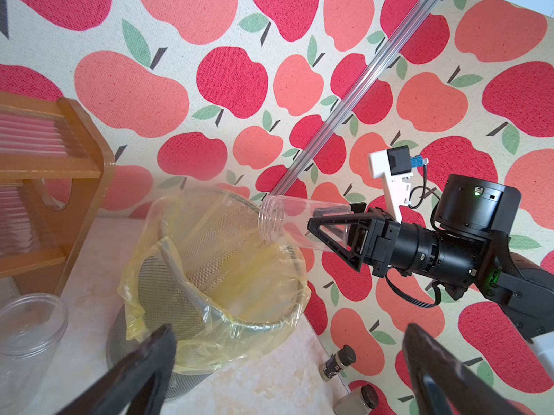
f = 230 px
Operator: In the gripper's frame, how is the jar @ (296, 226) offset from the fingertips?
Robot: 0.9 cm to the right / 7.4 cm down / 19.7 cm forward
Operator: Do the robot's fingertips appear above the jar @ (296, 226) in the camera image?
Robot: No
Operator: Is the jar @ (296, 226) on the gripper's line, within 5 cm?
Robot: No
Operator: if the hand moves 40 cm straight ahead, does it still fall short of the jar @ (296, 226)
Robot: No
